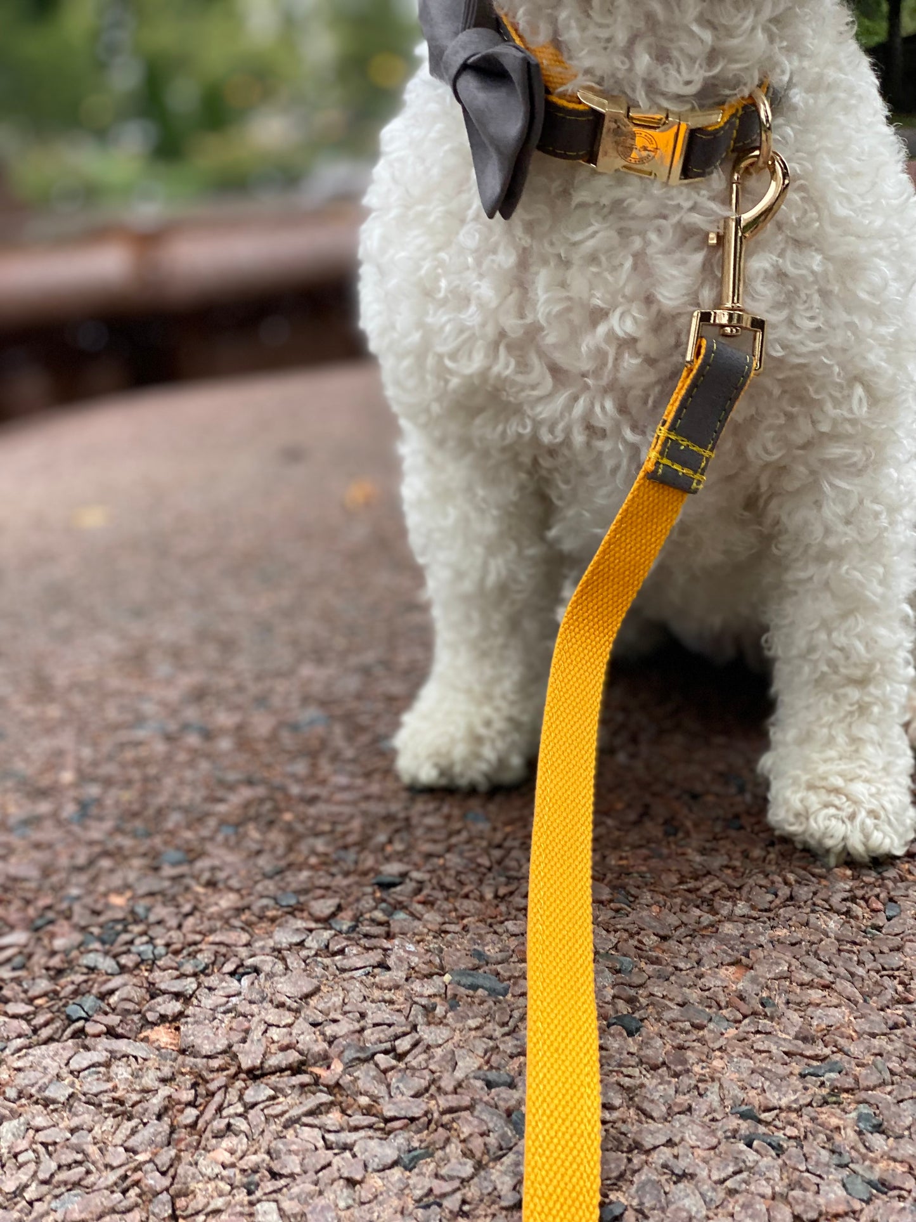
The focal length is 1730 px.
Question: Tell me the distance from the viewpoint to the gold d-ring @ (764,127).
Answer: 55.4 cm

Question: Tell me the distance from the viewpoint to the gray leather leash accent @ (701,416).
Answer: 55.7 cm

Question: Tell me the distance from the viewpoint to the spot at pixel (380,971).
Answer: 61.7 cm

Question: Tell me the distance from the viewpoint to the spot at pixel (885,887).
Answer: 63.6 cm

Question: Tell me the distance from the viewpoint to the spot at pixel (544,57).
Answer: 55.8 cm

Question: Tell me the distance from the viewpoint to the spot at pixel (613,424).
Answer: 59.4 cm

